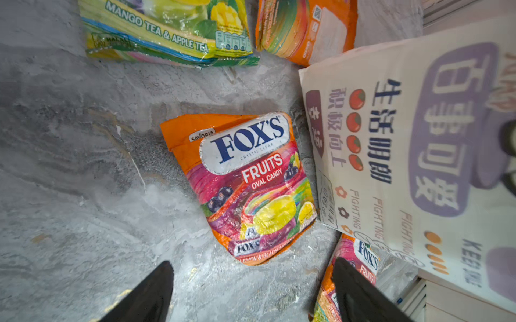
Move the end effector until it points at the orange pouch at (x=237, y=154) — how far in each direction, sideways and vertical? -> left 14 mm, then up 24 mm
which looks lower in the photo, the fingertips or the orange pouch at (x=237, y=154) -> the fingertips
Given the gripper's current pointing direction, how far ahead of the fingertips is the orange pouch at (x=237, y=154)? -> roughly 81 mm
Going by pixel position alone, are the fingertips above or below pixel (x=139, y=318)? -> above
